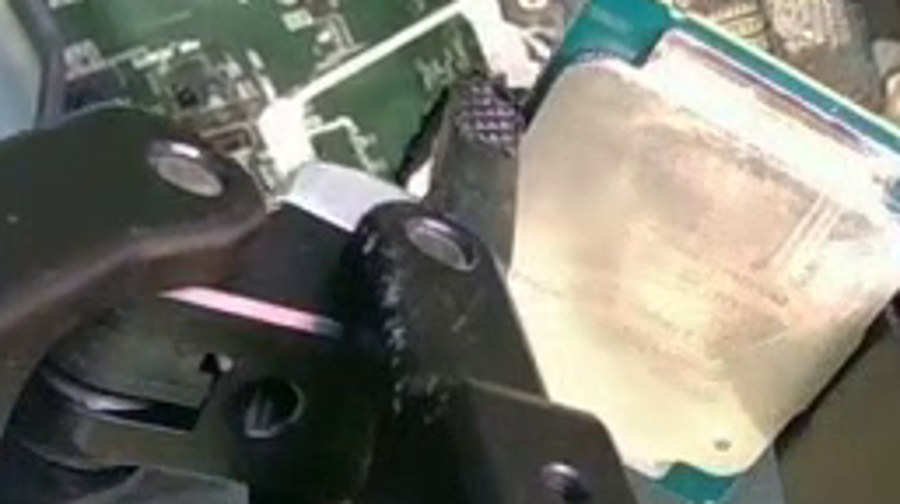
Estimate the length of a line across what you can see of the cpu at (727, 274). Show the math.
Physical span ≈ 4.2 cm
Edges: (520, 147), (851, 350)
Apparent span = sqrt((851 - 520)^2 + (350 - 147)^2) = 388 px
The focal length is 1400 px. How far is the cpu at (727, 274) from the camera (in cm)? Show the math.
Distance from the camera = focal length * physical span / apparent span = 1400 * 4.2 / 388 = 15.2 cm
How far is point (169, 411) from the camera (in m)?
0.103
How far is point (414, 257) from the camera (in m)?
0.110
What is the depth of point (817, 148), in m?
0.138
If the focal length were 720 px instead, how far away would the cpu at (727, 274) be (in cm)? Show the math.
Distance from the camera = focal length * physical span / apparent span = 720 * 4.2 / 388 = 7.8 cm
